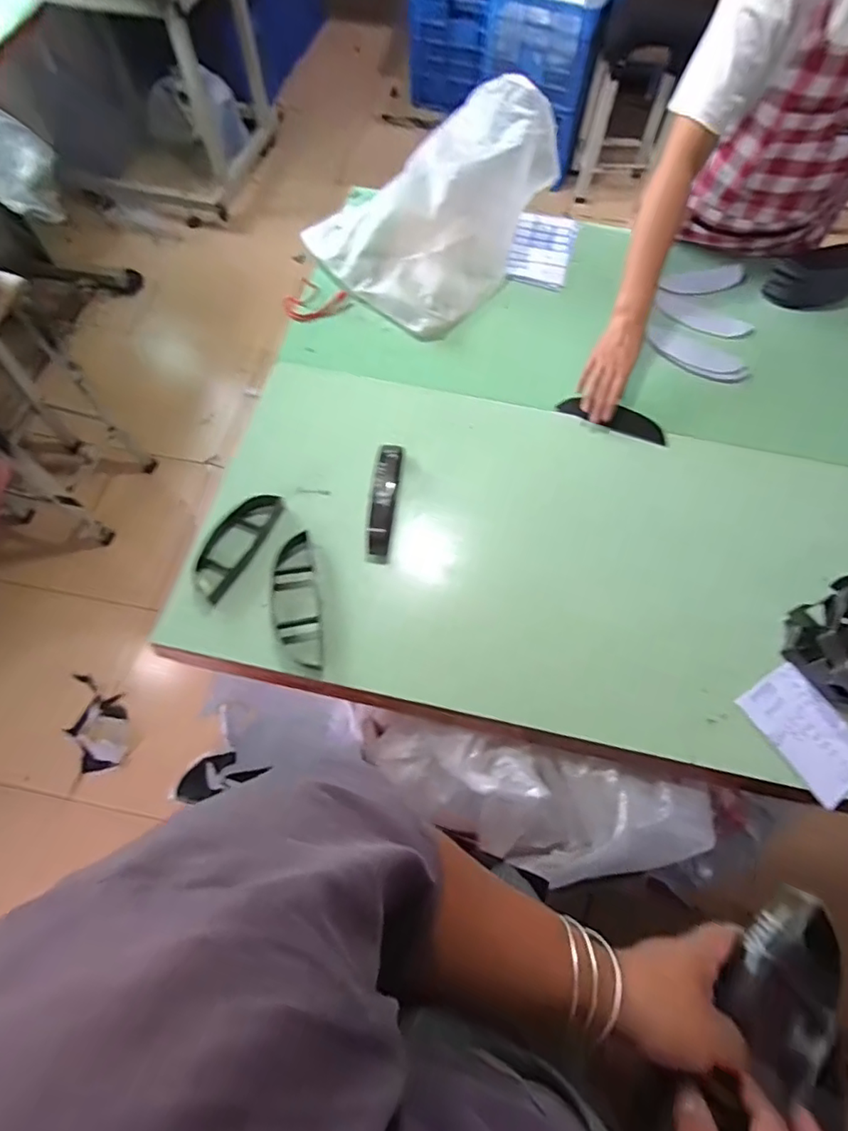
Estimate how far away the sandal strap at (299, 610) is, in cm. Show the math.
Endpoints: (302, 531), (311, 672)
Actual size ≈ 19.9 cm
Apparent size = √((311 − 302)² + (672 − 531)²) = 141 px
Focal length ≈ 550 px
Distance = focal length × actual size ÷ apparent size = 550 × 19.9 ÷ 141 = 77.6 cm
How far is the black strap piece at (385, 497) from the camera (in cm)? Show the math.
Endpoints: (392, 444), (373, 562)
Actual size ≈ 17.8 cm
Apparent size = √((392 − 373)² + (562 − 444)²) = 120 px
Distance = focal length × actual size ÷ apparent size = 550 × 17.8 ÷ 120 = 81.6 cm
